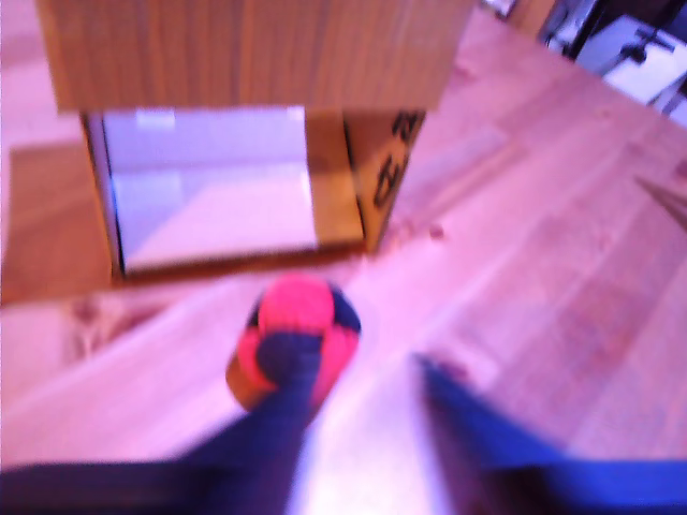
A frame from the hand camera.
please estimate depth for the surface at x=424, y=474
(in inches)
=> 9
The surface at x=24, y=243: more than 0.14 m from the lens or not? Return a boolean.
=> true
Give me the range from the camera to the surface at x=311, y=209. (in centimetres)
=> 29
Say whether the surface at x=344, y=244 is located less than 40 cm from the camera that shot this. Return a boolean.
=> true
